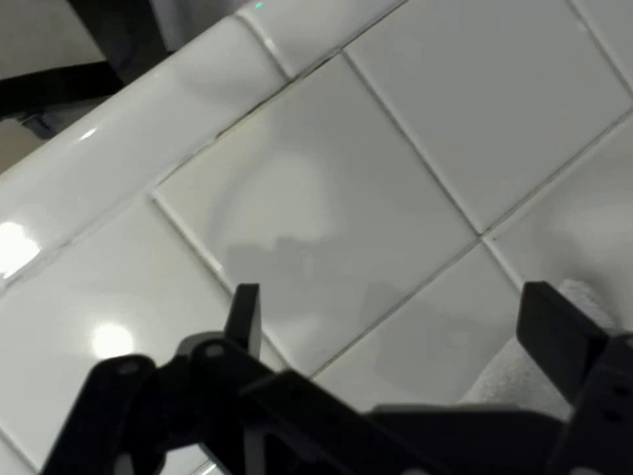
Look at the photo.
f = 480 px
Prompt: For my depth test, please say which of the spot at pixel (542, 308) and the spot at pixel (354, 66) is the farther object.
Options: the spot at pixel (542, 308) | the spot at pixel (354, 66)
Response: the spot at pixel (354, 66)

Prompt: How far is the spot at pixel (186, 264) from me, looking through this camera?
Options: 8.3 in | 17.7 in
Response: 8.3 in

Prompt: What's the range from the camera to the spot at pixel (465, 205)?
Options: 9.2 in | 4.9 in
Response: 9.2 in

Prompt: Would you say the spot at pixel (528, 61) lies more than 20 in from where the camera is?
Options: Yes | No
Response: No

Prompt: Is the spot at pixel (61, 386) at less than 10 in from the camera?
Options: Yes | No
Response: Yes

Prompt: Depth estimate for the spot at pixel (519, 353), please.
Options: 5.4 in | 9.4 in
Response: 9.4 in

